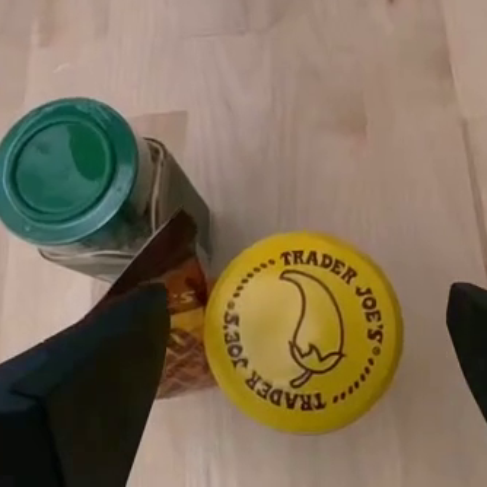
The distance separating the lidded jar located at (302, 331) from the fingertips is 0.005 meters.
